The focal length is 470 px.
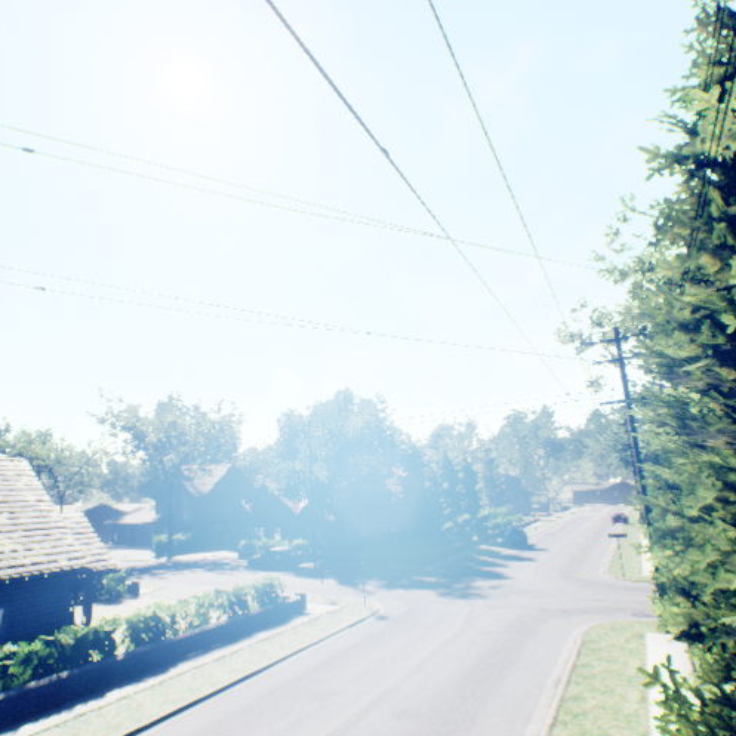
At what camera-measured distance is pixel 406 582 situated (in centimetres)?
2929

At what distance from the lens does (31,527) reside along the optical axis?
54.2 feet

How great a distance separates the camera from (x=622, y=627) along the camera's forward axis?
18129 mm

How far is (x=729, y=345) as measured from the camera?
6.10 m

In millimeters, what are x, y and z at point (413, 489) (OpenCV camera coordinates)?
(3828, 10684, 40644)

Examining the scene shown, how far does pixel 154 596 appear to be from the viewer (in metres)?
27.8

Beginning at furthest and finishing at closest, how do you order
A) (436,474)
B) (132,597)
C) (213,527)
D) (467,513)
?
(213,527) > (467,513) > (436,474) > (132,597)

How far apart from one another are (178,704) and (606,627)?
1563cm

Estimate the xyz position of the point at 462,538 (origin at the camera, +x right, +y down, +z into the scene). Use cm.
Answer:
(911, 1685, 4589)

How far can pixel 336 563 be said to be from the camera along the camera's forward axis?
38.7m

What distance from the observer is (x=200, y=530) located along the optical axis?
5709 centimetres

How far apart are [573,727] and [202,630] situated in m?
12.9

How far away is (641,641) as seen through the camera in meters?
16.3

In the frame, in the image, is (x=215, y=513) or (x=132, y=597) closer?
(x=132, y=597)

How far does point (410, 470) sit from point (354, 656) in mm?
25551

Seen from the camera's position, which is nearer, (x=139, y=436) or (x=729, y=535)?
(x=729, y=535)

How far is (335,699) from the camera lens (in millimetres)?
12395

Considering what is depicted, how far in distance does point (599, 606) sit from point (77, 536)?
75.4 feet

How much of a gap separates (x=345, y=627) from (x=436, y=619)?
406cm

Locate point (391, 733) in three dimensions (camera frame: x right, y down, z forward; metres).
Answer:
(0.53, 8.58, 10.50)

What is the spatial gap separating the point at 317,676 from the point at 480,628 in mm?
7732

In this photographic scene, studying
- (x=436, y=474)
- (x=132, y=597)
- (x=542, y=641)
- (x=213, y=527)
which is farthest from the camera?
(x=213, y=527)

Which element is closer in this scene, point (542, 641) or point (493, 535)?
point (542, 641)
